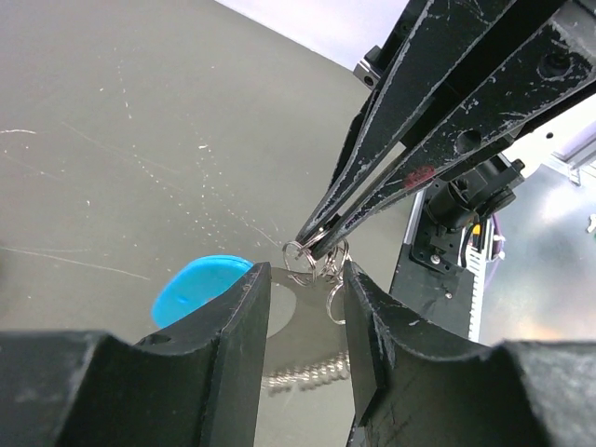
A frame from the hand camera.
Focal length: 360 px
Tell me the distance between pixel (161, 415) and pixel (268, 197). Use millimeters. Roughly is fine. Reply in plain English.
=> The segment joining pixel (161, 415) and pixel (268, 197) has a length of 446 millimeters.
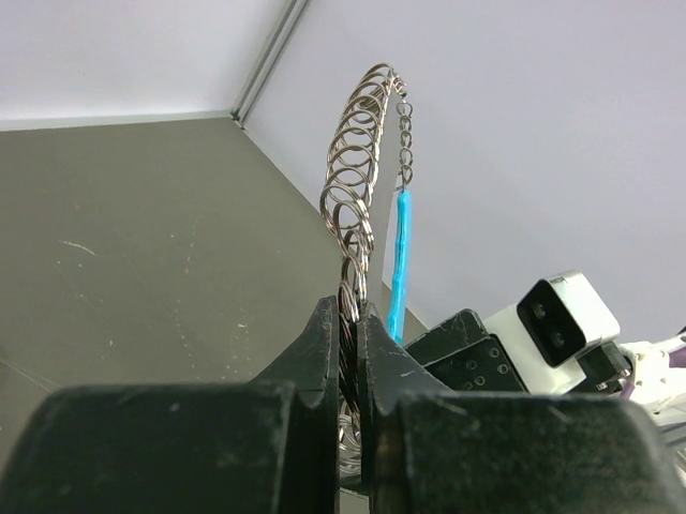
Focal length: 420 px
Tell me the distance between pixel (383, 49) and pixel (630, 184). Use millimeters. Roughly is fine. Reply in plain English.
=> The segment joining pixel (383, 49) and pixel (630, 184) has a length of 460 millimeters.
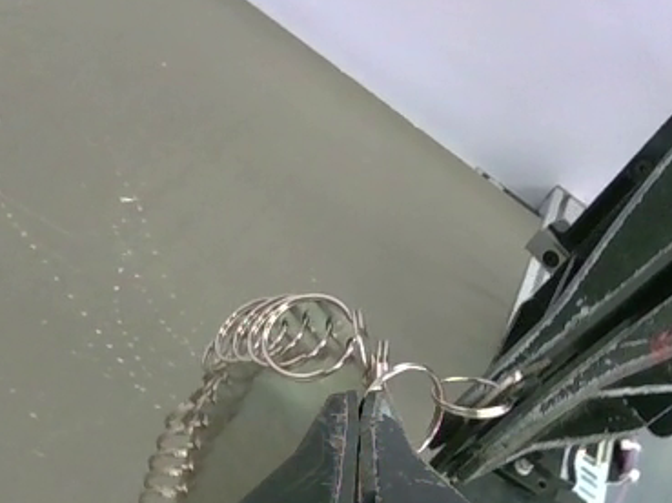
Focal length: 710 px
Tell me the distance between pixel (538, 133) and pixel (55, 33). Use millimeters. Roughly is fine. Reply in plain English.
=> The segment joining pixel (538, 133) and pixel (55, 33) has a length of 499 millimeters.
